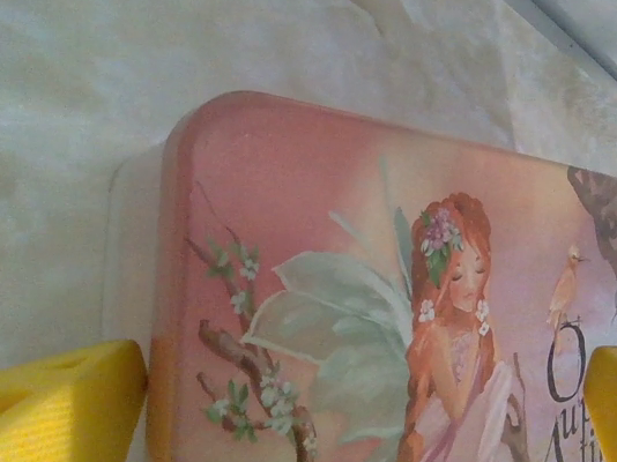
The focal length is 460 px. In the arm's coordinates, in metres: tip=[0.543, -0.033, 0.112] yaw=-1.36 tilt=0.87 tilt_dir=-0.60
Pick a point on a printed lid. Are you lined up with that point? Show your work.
Printed lid: at (393, 314)
Spot straight below the gripper: (346, 361)
Error right in the picture: about 0.013 m
Error up in the picture: about 0.009 m
Picture right, in the arm's axes = (cos(yaw), sin(yaw)) = (cos(-1.36), sin(-1.36)) = (0.209, -0.978)
Picture up, in the arm's axes = (-sin(yaw), cos(yaw)) = (0.978, 0.209)
Move = error right * picture right + error up * picture up = 0.013 * (0.209, -0.978) + 0.009 * (0.978, 0.209) = (0.012, -0.011) m
Goal = tip + move = (0.543, -0.033) + (0.012, -0.011) = (0.555, -0.044) m
Distance to move = sqrt(0.012^2 + (-0.011)^2) = 0.016 m
Lined up (within 0.02 m)? 0.016 < 0.02, so yes
